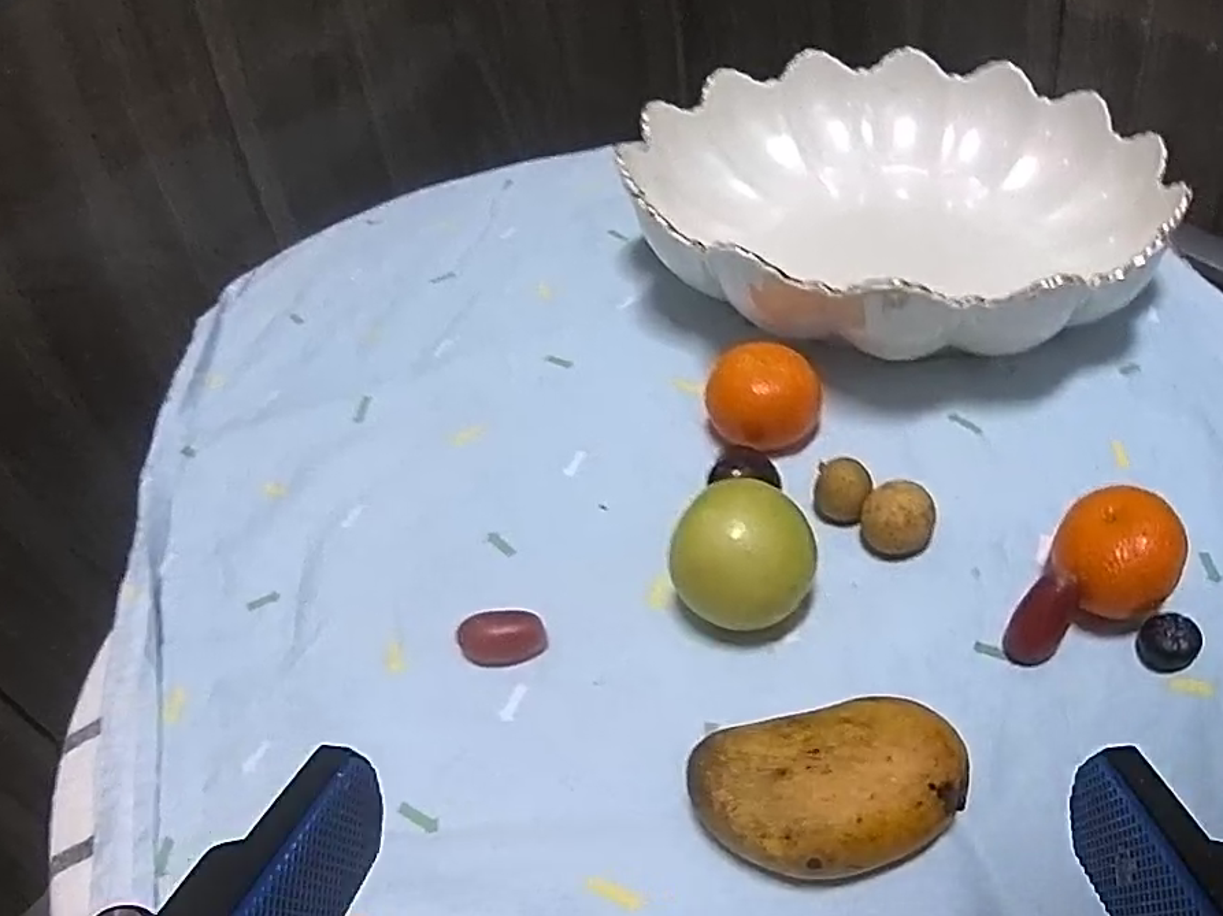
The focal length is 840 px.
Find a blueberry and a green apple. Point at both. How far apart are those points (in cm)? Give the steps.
Blueberry: pixel (1173, 635), depth ≈ 24.6 cm
Green apple: pixel (738, 555), depth ≈ 25.3 cm
Offset in the image plane ≈ 14.5 cm
Depth offset = 25.3 - 24.6 = 0.7 cm
Distance = √(offset in the image plane² + depth offset²) = √(14.5² + 0.7²) = 14.5 cm
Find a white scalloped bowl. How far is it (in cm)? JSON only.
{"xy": [907, 210], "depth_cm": 45.6}
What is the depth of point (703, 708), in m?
0.260
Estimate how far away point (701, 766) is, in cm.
22.0
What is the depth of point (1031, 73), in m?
0.536
